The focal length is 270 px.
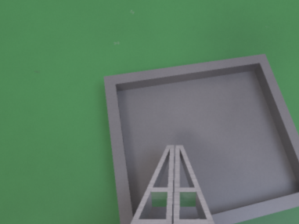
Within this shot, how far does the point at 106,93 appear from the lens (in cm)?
15.4

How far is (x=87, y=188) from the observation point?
0.150 m

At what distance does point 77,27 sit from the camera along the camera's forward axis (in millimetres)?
185

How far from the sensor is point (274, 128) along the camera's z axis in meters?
0.158

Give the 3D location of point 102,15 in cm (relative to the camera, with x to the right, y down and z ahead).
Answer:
(-3.3, -6.8, 18.9)

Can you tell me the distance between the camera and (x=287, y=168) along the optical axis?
150 mm

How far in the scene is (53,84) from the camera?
170mm

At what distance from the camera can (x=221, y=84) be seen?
0.550 ft

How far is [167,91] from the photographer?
166mm
